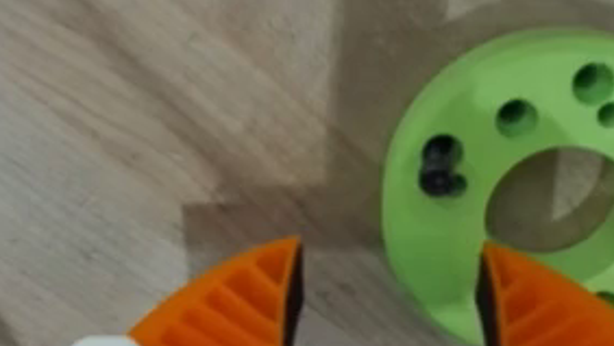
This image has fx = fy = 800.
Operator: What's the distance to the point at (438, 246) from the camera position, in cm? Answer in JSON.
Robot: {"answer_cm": 20.2}
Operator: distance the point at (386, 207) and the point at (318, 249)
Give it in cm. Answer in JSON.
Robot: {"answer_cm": 3.3}
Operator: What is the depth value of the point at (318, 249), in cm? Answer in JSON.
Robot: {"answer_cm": 22.5}
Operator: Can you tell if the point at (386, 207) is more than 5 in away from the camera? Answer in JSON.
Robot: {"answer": true}
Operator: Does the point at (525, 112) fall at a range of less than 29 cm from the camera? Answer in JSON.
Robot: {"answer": true}
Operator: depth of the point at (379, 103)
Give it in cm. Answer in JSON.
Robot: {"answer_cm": 20.8}
